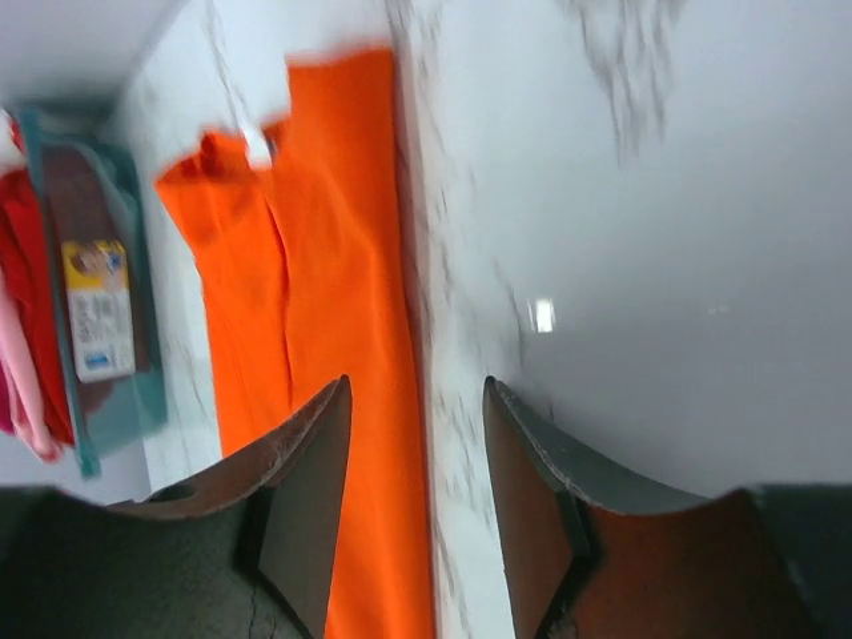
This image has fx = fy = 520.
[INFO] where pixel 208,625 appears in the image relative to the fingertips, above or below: below
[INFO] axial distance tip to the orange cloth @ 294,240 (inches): 3
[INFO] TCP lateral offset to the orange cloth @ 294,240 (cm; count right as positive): -5
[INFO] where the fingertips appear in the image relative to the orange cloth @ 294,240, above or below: below
